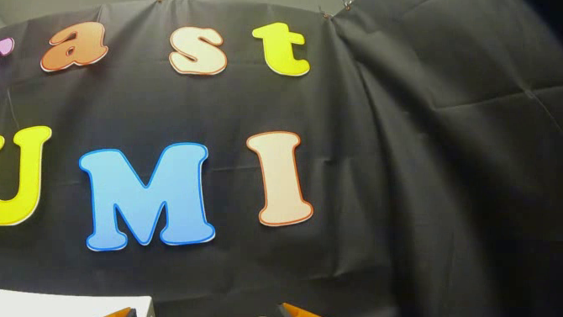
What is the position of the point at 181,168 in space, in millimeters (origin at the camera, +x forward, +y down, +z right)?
(651, 27, -255)

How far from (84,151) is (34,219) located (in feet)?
0.831

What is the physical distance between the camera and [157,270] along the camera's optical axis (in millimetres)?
567

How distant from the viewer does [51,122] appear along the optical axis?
0.517m

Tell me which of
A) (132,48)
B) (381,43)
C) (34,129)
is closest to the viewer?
(34,129)

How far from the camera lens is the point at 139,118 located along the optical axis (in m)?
0.630

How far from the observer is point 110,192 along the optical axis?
56.0 cm

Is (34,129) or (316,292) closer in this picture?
(34,129)

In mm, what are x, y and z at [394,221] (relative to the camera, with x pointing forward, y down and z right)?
(779, 202, 371)

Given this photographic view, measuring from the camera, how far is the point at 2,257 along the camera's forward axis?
0.366m

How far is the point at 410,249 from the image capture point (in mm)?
708

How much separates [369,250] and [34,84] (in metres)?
1.175

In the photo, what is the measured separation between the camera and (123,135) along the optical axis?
0.602m

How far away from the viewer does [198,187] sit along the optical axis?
0.659m

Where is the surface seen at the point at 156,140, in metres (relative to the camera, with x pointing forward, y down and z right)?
(0.639, -0.061, -0.316)

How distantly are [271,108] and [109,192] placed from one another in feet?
1.741

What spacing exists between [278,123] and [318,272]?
0.515 m

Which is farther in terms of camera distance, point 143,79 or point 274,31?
point 274,31

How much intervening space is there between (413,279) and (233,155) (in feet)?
2.265

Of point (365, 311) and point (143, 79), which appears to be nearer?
point (143, 79)

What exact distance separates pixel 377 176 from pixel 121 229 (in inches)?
30.44

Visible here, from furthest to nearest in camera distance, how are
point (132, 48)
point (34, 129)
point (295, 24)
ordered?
point (295, 24) > point (132, 48) > point (34, 129)

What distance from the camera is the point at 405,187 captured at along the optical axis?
75.1 centimetres
